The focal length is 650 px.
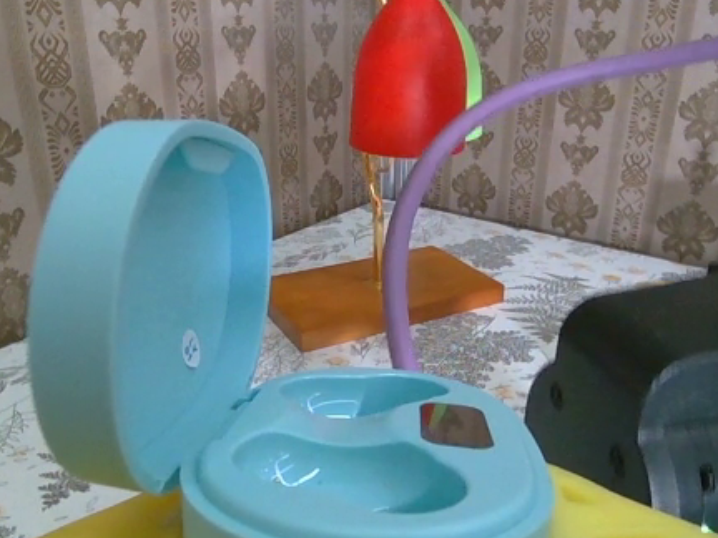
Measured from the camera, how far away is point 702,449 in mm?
142

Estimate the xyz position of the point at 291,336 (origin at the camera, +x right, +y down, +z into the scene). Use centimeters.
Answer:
(-5.6, 5.6, 54.3)

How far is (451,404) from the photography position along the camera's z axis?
86mm

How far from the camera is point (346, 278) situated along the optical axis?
0.633m

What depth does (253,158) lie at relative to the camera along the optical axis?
0.088 m

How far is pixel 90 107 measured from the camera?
22.23 inches

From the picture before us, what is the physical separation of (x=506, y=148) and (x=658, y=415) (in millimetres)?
762

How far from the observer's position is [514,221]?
892 millimetres

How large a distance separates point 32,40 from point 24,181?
11.3cm

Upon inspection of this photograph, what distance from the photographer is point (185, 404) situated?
0.273ft

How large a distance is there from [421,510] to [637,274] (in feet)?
2.247

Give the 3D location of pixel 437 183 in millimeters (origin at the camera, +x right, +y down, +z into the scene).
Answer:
(115, -125, 946)

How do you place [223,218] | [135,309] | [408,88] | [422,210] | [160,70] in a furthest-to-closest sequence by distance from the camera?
[422,210]
[160,70]
[408,88]
[223,218]
[135,309]

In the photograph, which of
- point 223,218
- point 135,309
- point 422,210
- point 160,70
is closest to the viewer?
point 135,309

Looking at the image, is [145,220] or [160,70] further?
[160,70]

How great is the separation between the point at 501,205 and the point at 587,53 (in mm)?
226

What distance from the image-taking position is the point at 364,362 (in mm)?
517

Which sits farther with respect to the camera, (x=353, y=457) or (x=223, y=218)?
(x=223, y=218)

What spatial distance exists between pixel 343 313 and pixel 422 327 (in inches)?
2.84

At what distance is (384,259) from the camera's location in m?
0.184

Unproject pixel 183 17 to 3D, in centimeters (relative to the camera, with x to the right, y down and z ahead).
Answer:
(-16.9, -24.2, 62.0)

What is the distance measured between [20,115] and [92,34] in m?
0.095

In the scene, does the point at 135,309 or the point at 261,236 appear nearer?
the point at 135,309
